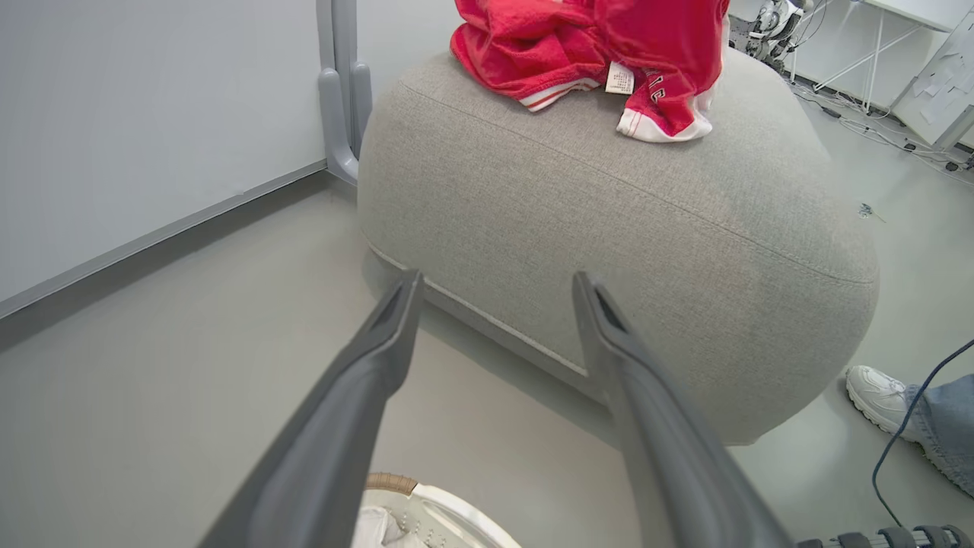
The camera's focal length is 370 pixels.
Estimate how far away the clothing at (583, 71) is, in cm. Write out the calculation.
True size: about 23.7 cm
Edges: (466, 71), (720, 71)
Apparent size = 720 - 466 = 254 px
Depth = focal length * true size / apparent size = 370 * 23.7 / 254 = 34.5 cm
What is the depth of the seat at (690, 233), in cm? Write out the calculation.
True size: about 51.1 cm
Edges: (368, 123), (877, 297)
Apparent size = sqrt((877 - 368)^2 + (297 - 123)^2) = 538 px
Depth = focal length * true size / apparent size = 370 * 51.1 / 538 = 35.1 cm
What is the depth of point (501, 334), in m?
0.458
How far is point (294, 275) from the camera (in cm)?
57.2
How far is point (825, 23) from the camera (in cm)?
269.7
